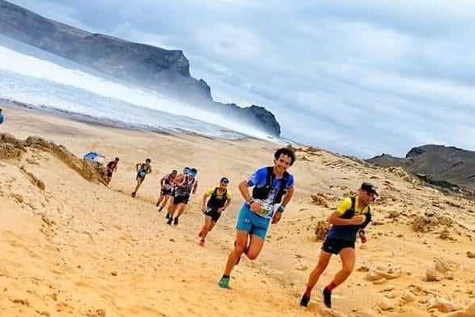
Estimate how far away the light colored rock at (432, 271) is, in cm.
896.1
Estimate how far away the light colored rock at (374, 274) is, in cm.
959.0
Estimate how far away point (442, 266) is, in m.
9.445
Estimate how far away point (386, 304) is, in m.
7.926
